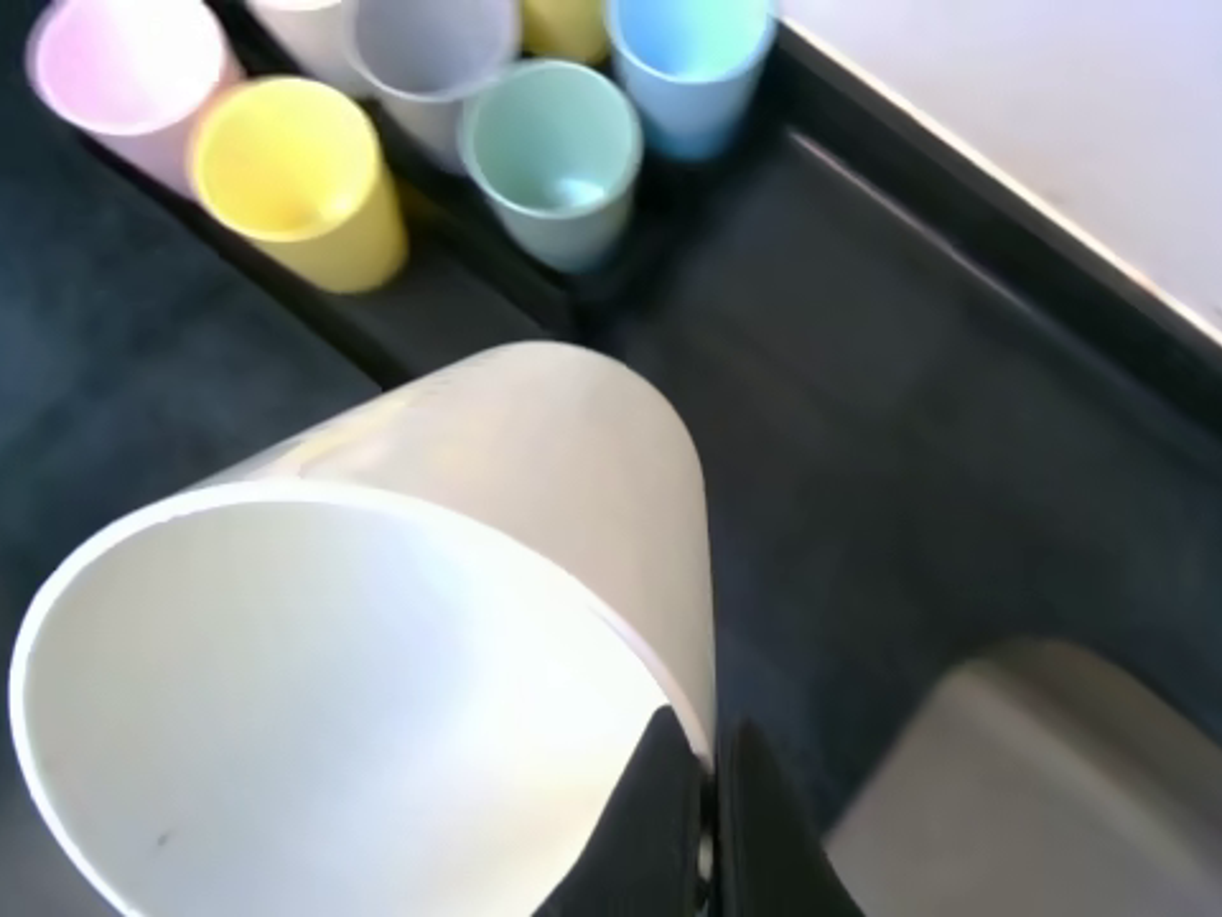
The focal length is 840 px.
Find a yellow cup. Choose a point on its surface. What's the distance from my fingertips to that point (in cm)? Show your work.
Where the fingertips would meet: at (706, 762), depth ≈ 9.7 cm
Yellow cup: at (286, 164), depth ≈ 37.1 cm
Forward = object depth − fingertip depth = 37.1 − 9.7 = 27.4 cm
Right of the fingertips ≈ -18.7 cm
Down from the fingertips ≈ -17.0 cm
Total distance = √(forward² + right² + down²) = √(27.4² + (-18.7)² + (-17.0)²) = 37.3 cm
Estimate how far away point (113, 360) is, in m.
0.414
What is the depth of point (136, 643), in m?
0.097
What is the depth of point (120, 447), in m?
0.405
